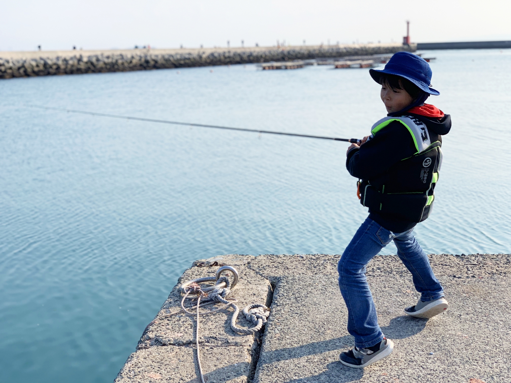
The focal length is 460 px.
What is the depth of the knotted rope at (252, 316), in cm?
283.8
